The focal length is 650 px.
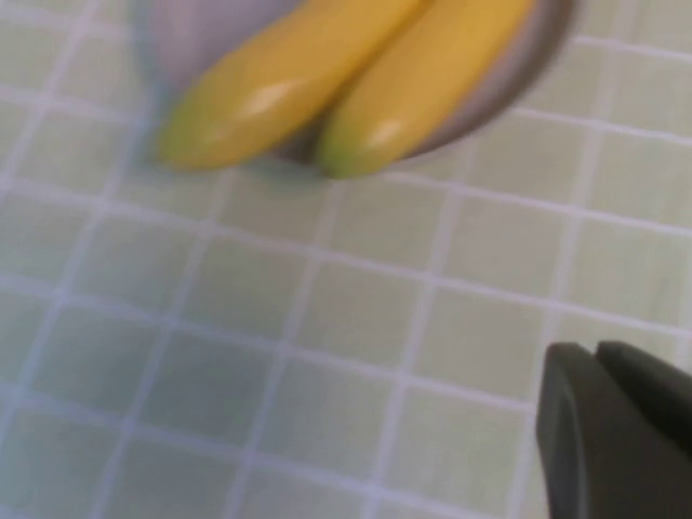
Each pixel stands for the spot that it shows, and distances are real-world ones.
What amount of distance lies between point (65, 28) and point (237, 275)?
16.2 cm

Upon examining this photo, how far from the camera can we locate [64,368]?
27.5 centimetres

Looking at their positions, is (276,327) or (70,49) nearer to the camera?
(276,327)

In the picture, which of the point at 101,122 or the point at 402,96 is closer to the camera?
the point at 402,96

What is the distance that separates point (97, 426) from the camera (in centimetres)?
26.5

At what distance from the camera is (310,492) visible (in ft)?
0.816

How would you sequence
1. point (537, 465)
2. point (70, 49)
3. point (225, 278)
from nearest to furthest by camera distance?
1. point (537, 465)
2. point (225, 278)
3. point (70, 49)

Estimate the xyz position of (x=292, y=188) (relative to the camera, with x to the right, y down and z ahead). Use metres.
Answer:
(-0.023, -0.038, 0.293)

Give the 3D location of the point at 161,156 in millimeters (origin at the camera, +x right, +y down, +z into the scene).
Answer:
(-74, -48, 267)

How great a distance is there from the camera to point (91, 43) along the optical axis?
0.327 metres

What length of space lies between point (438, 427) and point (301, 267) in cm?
8.7

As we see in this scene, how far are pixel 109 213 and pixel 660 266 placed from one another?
0.236 m

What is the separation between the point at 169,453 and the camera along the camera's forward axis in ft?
0.849

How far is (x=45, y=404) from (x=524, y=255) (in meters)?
0.206

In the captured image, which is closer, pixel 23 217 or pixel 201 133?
pixel 201 133

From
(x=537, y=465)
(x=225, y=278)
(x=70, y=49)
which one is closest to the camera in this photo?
(x=537, y=465)

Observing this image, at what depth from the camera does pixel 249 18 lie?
0.318 m

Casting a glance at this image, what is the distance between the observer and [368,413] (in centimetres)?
25.7

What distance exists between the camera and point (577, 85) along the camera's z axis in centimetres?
29.6

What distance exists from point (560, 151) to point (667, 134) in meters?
0.046

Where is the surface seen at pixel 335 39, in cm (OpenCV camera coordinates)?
(-0.3, -9.2, 25.8)

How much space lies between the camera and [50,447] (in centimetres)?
26.4
